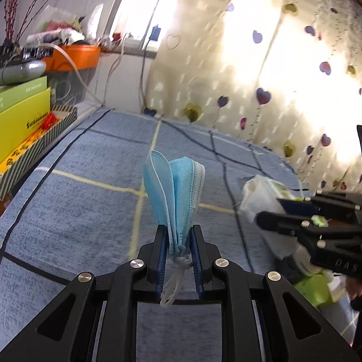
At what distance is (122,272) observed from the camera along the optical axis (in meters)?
0.07

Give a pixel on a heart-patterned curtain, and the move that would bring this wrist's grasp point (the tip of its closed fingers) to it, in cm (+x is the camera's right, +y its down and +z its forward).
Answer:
(289, 83), offset (39.8, -39.5, 32.5)

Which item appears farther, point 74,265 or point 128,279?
point 74,265

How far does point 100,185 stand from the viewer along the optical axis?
0.790ft

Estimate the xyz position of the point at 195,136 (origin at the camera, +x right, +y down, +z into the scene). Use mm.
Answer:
(43, -132, 499)

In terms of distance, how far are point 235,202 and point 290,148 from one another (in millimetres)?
542

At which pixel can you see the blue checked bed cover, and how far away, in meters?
(79,212), 0.194 meters

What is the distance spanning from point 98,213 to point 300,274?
30.1 centimetres

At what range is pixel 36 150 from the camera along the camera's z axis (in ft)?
0.77

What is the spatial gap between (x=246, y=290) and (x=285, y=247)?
0.13 metres

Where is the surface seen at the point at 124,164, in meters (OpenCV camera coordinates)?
(-0.102, -0.029, 0.298)

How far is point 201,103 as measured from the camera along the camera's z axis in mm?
531

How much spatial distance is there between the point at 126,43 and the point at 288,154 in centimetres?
80.4

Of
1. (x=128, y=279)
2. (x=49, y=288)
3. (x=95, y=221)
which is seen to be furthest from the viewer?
(x=95, y=221)

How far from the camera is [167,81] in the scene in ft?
1.53

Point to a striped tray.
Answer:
[20, 168]

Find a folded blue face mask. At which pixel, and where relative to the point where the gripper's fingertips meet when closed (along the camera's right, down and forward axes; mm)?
(174, 192), offset (-1, -31, -8)

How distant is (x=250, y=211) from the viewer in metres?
0.14

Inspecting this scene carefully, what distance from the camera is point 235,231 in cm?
26.3

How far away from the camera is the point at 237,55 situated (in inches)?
16.46

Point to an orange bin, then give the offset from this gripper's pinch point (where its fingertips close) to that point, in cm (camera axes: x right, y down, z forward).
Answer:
(78, 55), offset (-27.3, -38.5, 18.0)

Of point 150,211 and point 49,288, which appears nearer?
point 49,288
